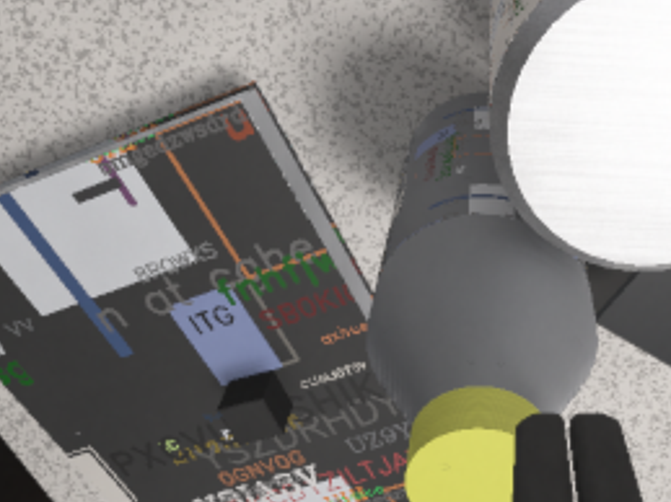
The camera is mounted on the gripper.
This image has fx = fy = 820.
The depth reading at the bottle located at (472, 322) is 7.0 inches.
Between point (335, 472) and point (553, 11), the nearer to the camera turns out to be point (553, 11).
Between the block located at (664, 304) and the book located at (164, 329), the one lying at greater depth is the book.
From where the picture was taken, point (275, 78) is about 11.6 inches away.
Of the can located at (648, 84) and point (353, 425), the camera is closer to the can located at (648, 84).
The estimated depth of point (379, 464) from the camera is 13.7 inches.
